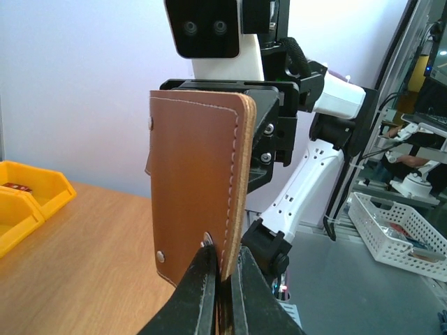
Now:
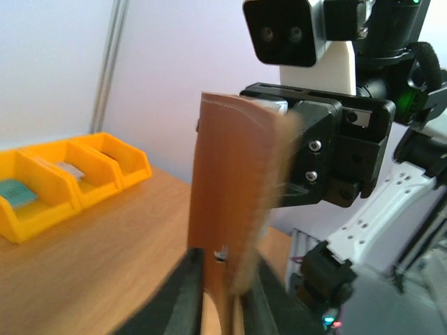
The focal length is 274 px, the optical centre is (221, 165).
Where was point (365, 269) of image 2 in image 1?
[302, 227]
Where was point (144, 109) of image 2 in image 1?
[50, 124]
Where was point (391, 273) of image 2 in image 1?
[323, 224]
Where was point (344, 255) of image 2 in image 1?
[277, 228]
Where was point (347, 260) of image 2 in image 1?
[279, 232]
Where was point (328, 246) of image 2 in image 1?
[263, 223]
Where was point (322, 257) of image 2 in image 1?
[258, 233]
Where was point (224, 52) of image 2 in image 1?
[122, 49]
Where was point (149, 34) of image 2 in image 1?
[31, 39]
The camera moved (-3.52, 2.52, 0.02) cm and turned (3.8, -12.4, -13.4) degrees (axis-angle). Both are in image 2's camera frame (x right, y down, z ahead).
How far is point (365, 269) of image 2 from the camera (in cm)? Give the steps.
Same point in image 1: (302, 227)
Lens distortion: small
Corrected for the turn = (302, 227) rotated by (-3.8, 12.4, 13.4) degrees = (352, 279)
Parallax in x = 352 - 365 = -13 px
Pixels from centre = 352 - 221 = 131 px
Depth = (focal length * move right - pixels from centre * move ahead) / parallax = (274 * (-3.52) - 131 * 0.02) / (-13) = (-964.48 - 2.62) / (-13) = -967.1 / (-13) = 74.4 cm
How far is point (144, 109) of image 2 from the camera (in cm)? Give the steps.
Same point in image 1: (50, 124)
Lens distortion: small
Corrected for the turn = (50, 124) rotated by (-3.8, 12.4, 13.4) degrees = (135, 117)
Parallax in x = 135 - 144 = -9 px, too small to triangulate
Depth: about 85.9 cm
